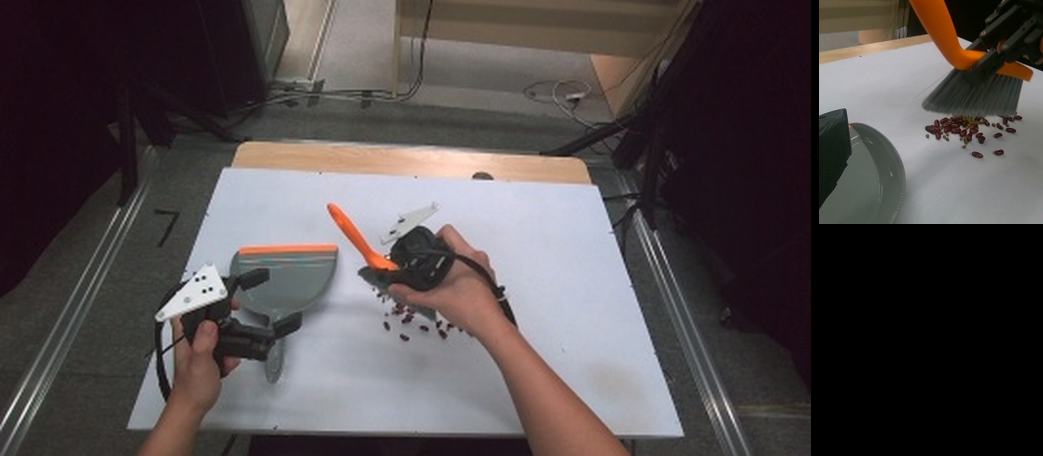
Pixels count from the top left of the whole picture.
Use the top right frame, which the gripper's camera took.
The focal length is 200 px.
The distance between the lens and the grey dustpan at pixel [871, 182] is 21 centimetres.
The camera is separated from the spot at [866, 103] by 32 centimetres.
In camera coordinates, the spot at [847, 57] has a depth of 47 centimetres.
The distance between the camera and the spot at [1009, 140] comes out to 31 centimetres.
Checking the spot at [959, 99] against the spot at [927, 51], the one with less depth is the spot at [959, 99].
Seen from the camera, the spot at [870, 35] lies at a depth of 173 centimetres.
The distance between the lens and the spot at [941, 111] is 22 centimetres.
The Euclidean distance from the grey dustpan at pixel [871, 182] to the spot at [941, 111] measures 10 centimetres.
